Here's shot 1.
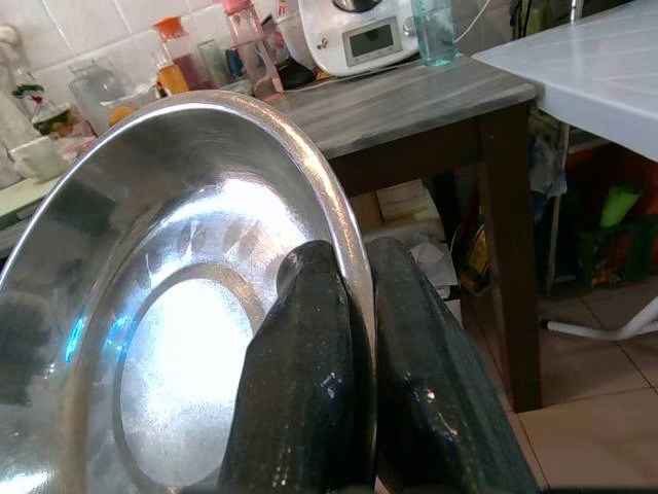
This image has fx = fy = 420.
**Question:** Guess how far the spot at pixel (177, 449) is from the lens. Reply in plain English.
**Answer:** In this image, the depth of the spot at pixel (177, 449) is roughly 13.3 centimetres.

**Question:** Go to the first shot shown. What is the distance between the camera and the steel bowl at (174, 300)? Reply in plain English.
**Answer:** The scene depth at the steel bowl at (174, 300) is 15.7 centimetres.

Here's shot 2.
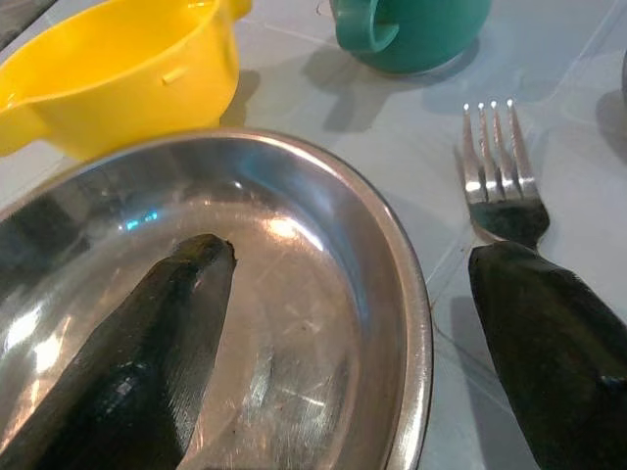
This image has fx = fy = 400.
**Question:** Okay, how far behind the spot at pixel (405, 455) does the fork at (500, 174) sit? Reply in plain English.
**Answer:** The front-to-back separation from the spot at pixel (405, 455) back to the fork at (500, 174) is 6.7 centimetres.

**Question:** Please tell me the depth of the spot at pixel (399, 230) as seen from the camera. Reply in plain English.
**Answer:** The camera is separated from the spot at pixel (399, 230) by 10.3 centimetres.

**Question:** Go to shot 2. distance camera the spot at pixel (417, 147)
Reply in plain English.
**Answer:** The distance from the camera to the spot at pixel (417, 147) comes out to 16.0 centimetres.

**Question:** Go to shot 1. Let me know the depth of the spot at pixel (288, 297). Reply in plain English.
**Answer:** The spot at pixel (288, 297) appears at a camera distance of 7.3 centimetres.

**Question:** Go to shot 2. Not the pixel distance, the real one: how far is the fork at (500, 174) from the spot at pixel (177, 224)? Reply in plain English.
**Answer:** The distance separating the fork at (500, 174) and the spot at pixel (177, 224) is roughly 12.7 centimetres.

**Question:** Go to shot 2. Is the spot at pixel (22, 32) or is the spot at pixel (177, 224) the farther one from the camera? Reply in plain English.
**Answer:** Out of the spot at pixel (22, 32) and the spot at pixel (177, 224), the one further from the camera is the spot at pixel (22, 32).

